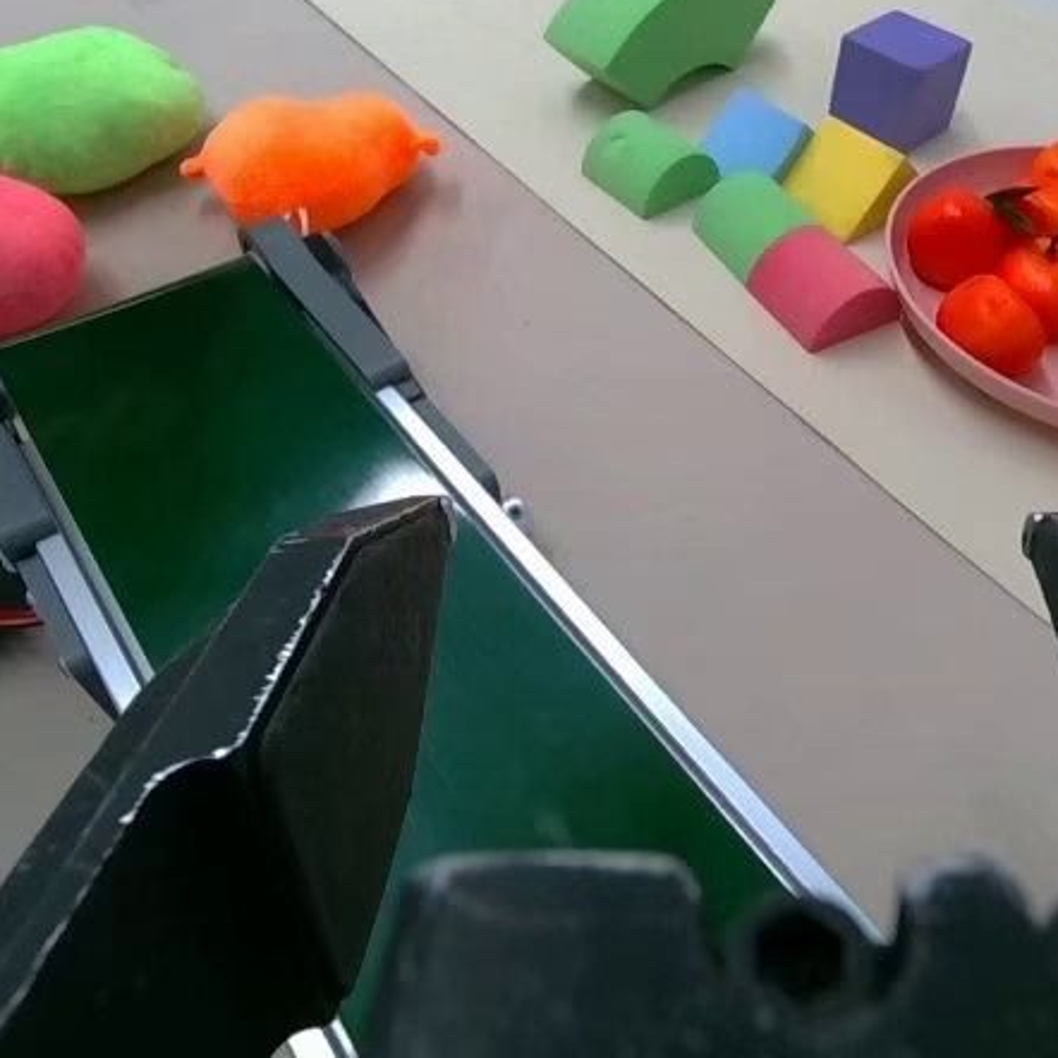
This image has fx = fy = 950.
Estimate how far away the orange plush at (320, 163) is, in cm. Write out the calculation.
Actual span: about 10.2 cm
Edges: (182, 168), (419, 161)
Span in the image = sqrt((419 - 182)^2 + (168 - 161)^2) = 237 px
Distance from the camera = focal length * actual span / span in the image = 950 * 10.2 / 237 = 40.9 cm
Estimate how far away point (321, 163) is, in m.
0.382
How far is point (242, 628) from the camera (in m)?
0.065
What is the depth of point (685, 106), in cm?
50.4
